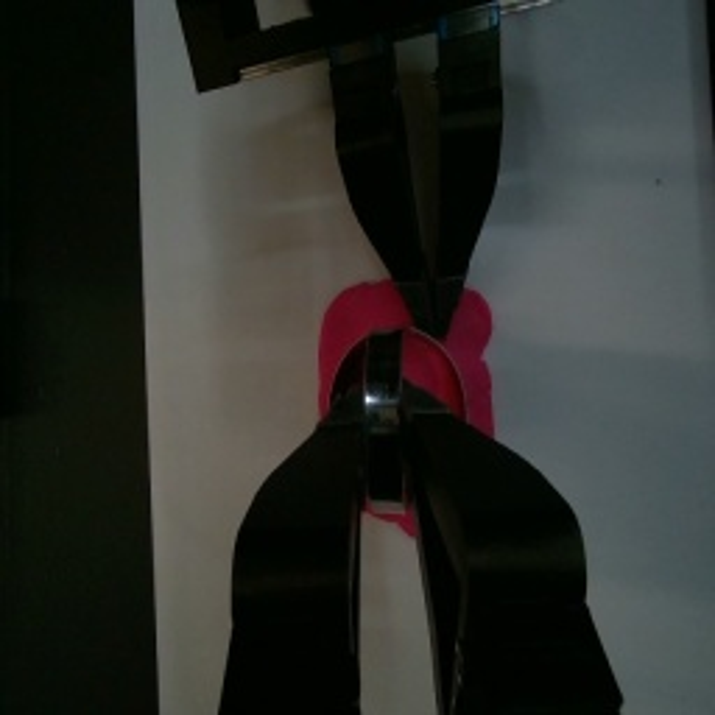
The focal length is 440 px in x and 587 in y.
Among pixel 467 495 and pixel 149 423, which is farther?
pixel 149 423

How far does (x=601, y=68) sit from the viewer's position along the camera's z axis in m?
0.208

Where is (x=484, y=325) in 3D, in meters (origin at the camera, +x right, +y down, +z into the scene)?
(0.063, -0.012, 0.211)

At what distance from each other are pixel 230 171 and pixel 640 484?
23.7 centimetres

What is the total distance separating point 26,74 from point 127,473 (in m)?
0.193

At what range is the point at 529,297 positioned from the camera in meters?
0.211

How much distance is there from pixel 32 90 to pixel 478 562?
1.064ft

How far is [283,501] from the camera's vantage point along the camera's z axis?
0.081 metres

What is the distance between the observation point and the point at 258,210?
0.236 m

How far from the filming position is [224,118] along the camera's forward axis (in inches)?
9.45

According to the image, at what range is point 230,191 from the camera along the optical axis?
0.239 metres

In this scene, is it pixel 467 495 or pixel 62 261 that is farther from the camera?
pixel 62 261

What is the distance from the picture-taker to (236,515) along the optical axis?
23.4cm

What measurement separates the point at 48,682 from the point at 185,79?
0.271 m

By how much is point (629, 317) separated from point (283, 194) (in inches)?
6.99

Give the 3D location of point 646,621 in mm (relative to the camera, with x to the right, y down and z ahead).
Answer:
(133, 90, 198)

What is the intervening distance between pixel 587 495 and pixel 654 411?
0.042m

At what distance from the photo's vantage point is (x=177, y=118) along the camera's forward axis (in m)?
0.245

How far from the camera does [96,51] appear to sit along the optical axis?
0.842 feet

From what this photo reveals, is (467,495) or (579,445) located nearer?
(467,495)

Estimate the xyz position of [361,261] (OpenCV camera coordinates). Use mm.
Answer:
(4, -38, 226)
